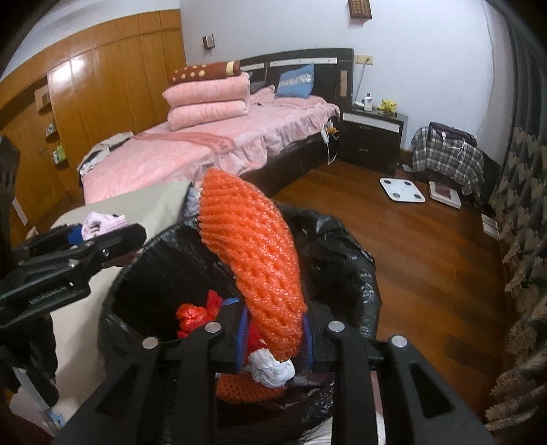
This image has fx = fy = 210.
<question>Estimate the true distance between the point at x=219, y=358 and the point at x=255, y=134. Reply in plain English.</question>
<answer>They're about 1116 mm apart.</answer>
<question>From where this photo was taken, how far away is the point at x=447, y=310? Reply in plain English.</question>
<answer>About 619 mm.</answer>
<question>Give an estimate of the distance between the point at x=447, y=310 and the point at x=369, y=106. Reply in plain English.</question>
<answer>They're about 1450 mm apart.</answer>
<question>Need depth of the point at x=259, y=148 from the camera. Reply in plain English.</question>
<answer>It's about 1055 mm away.</answer>
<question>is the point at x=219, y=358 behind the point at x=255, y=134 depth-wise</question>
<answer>nope</answer>
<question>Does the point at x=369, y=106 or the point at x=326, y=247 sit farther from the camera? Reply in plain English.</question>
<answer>The point at x=369, y=106 sits farther back.</answer>
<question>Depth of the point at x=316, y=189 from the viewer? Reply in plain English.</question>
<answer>1331 mm.</answer>
